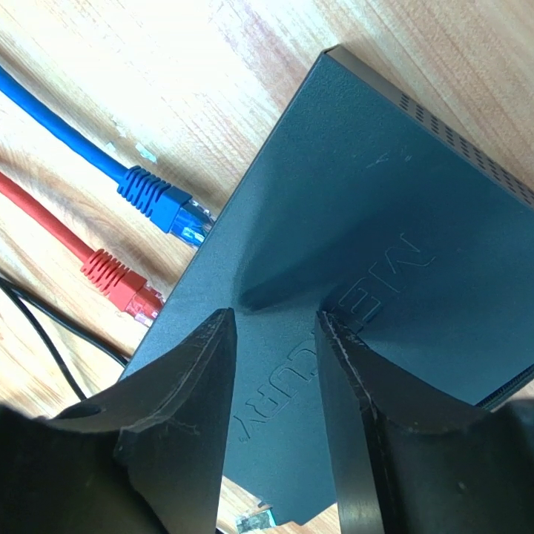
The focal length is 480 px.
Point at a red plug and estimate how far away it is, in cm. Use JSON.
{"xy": [119, 282], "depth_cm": 17.7}
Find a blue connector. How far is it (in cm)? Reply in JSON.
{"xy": [165, 202], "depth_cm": 15.6}
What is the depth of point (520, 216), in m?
0.119
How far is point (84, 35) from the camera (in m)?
0.152
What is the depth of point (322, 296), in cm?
14.5
